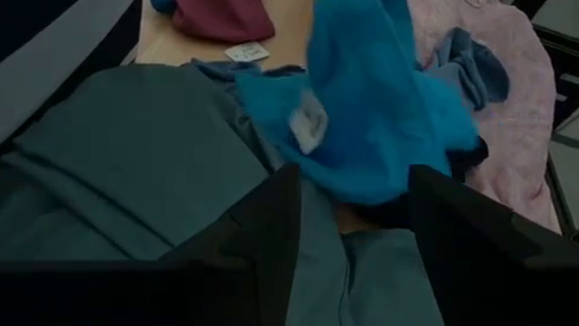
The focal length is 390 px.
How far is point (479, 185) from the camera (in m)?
0.387
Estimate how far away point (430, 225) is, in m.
0.090
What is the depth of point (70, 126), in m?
0.230
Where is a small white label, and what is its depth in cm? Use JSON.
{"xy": [308, 121], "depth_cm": 29.0}
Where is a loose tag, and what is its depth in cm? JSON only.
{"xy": [246, 52], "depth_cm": 47.5}
